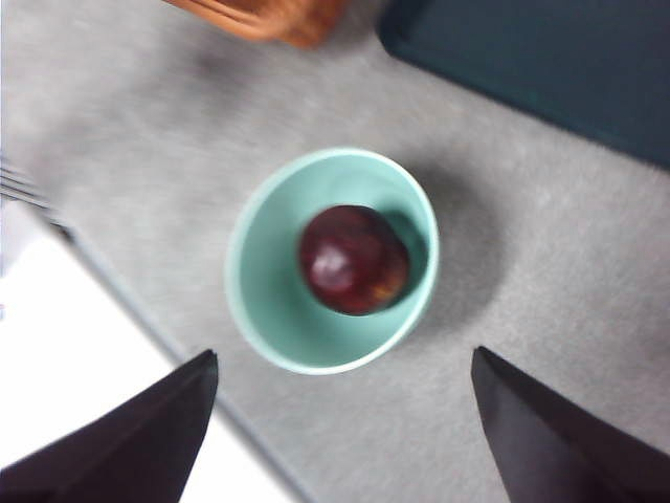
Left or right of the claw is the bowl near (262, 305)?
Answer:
Left
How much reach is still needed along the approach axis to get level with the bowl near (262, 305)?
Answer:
13.5 cm
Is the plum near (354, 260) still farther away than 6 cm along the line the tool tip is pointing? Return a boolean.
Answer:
True
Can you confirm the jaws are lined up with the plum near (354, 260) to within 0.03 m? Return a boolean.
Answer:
True
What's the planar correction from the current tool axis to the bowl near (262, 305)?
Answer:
Left by 4.7 cm, down by 5.5 cm
